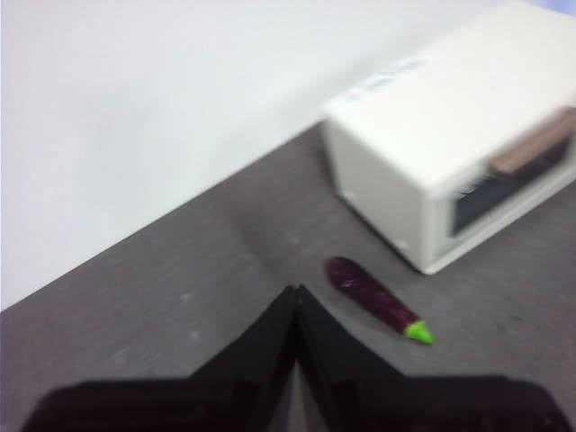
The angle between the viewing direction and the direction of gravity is 43°.
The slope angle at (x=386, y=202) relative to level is 89°.
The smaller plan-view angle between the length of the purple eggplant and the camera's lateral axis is 44°.
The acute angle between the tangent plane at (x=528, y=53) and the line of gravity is 90°.
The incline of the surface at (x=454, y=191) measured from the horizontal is 88°.
